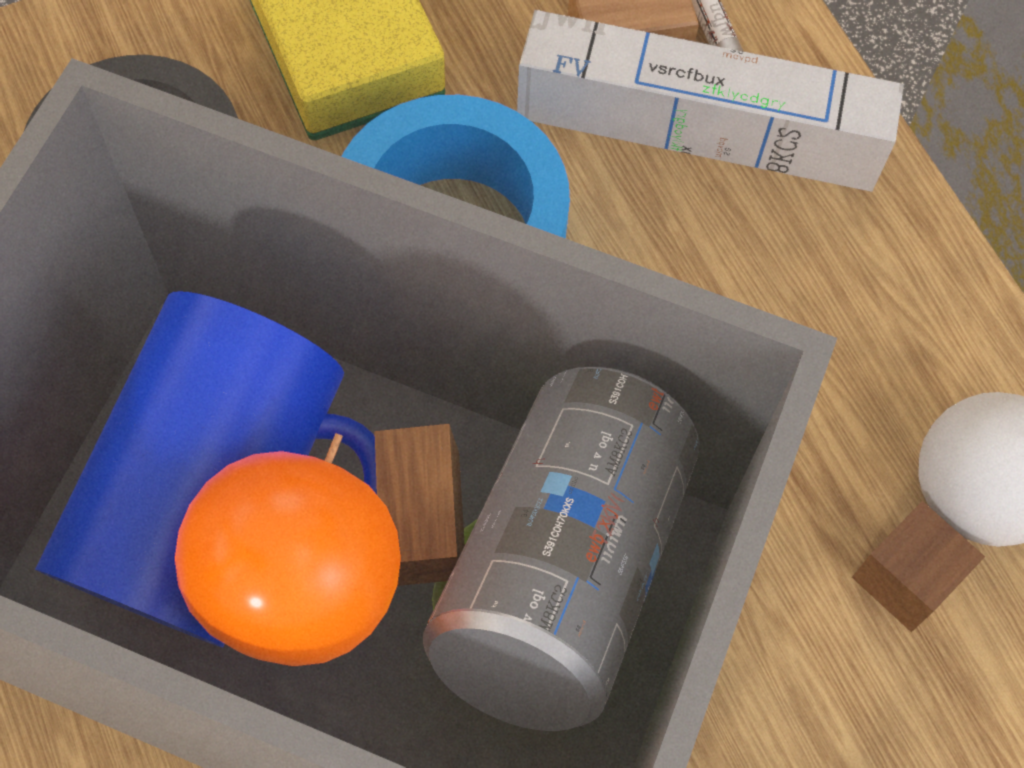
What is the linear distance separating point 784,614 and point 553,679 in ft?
0.633

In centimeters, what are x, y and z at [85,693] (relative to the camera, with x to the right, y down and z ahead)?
(-15.5, 11.3, 53.3)

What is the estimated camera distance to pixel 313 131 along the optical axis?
72.8cm

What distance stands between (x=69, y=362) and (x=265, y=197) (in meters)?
0.124

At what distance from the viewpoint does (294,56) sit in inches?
28.07

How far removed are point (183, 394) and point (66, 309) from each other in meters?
0.108

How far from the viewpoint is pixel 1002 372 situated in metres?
0.693

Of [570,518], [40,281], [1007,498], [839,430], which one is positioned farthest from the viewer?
[839,430]

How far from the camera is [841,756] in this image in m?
0.618

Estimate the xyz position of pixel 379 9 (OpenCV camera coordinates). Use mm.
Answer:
(-66, -185, 726)

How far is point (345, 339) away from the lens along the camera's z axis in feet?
2.163

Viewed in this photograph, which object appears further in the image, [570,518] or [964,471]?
[964,471]

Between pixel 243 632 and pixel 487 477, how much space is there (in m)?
0.215

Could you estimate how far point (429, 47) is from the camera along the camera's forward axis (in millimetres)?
717

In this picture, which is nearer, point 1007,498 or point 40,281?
point 40,281

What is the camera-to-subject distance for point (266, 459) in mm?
479

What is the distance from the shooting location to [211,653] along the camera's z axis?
627mm

